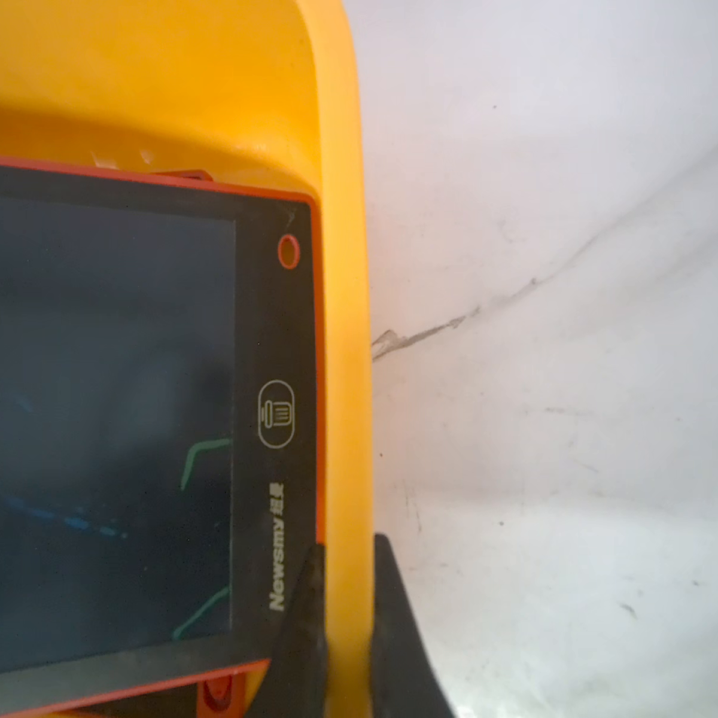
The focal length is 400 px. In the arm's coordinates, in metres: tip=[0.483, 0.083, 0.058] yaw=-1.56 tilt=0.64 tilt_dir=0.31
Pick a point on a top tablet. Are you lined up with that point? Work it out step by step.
Top tablet: pixel (23, 405)
Where the gripper would land if lowered vertically: (363, 524)
Gap right in the image: about -0.075 m
Gap up in the image: about 0.036 m
Image right, in the arm's axes = (cos(yaw), sin(yaw)) = (cos(-1.56), sin(-1.56)) = (0.011, -1.000)
Image up, in the arm's axes = (-sin(yaw), cos(yaw)) = (1.000, 0.011)
Move = gap right * image right + gap up * image up = -0.075 * (0.011, -1.000) + 0.036 * (1.000, 0.011) = (0.035, 0.075) m
Target = tip + move = (0.483, 0.083) + (0.035, 0.075) = (0.518, 0.158) m
Length of the move = sqrt(0.035^2 + 0.075^2) = 0.083 m
Lined up (within 0.02 m)? 0.083 >= 0.02, so no
